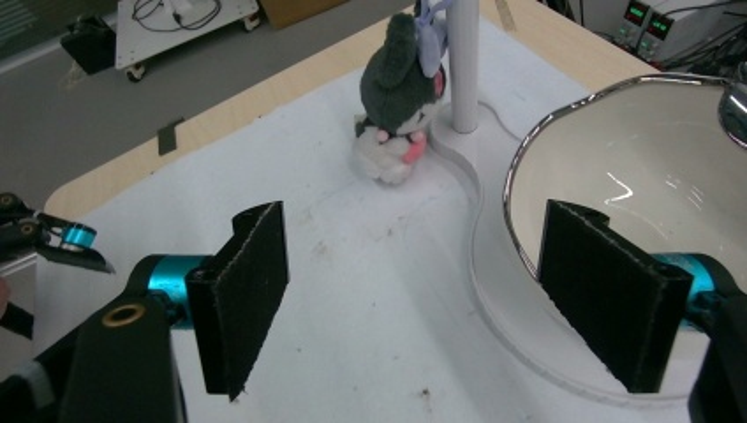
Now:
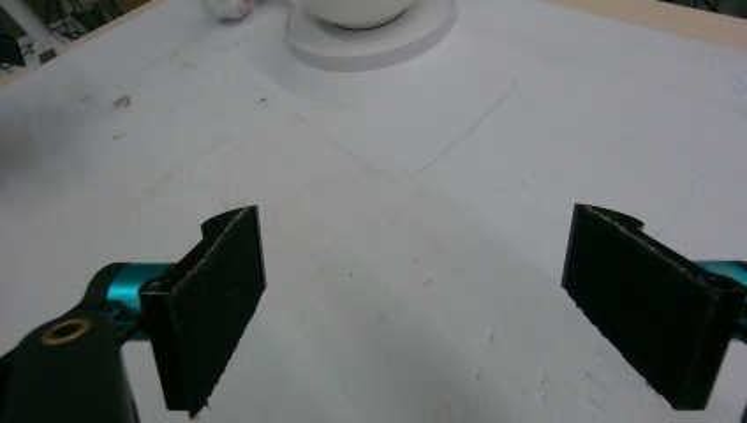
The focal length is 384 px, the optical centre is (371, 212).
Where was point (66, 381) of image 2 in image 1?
on the gripper
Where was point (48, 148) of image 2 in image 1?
hidden
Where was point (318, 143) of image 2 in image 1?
out of view
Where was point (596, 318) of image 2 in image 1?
on the gripper
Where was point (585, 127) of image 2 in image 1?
out of view
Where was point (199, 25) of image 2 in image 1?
[344, 166]
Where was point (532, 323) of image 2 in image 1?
out of view
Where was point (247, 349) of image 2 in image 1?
out of view
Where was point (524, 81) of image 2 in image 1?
out of view
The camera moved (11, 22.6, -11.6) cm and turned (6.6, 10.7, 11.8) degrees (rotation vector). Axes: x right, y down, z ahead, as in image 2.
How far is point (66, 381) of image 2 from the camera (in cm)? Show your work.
Same point in image 1: it moves with the camera, so can't triangulate
Depth by eye ≈ 4.9 cm
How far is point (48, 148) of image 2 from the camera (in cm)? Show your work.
Same point in image 1: hidden, so can't triangulate
Depth by eye ≈ 34.7 cm
